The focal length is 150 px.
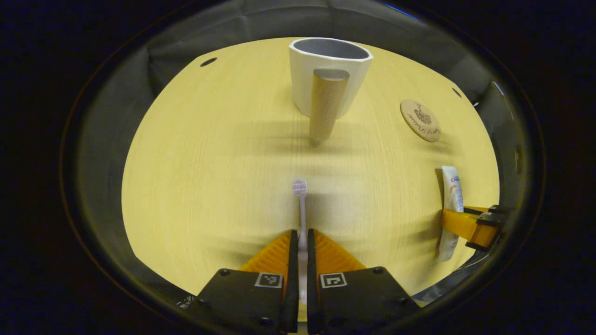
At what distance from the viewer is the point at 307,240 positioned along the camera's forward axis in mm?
124

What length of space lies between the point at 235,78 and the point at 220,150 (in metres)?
0.19

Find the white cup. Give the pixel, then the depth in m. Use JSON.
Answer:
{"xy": [303, 79], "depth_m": 0.120}

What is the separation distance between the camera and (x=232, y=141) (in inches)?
6.78

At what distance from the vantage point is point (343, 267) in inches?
3.06

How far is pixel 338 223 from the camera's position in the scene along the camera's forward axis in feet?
0.45

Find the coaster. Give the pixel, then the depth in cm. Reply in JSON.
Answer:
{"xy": [420, 120], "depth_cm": 16.9}

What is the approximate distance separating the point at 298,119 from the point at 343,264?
17.9cm

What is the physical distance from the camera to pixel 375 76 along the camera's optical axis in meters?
0.22

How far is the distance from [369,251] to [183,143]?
0.30 m

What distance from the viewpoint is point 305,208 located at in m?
0.14

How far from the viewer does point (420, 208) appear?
13.5cm

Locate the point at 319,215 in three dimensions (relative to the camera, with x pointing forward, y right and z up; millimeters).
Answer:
(142, 21, -51)

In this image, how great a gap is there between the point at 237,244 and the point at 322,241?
92 millimetres

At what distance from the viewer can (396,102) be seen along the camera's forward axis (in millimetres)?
188

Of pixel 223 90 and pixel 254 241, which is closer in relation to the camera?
pixel 254 241

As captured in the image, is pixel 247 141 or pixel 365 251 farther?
pixel 247 141

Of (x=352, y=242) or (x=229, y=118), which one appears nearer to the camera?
(x=352, y=242)

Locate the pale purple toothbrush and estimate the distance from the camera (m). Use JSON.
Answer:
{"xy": [301, 209], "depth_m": 0.144}

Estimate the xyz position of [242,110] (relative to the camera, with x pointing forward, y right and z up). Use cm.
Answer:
(18.8, -8.0, 9.6)
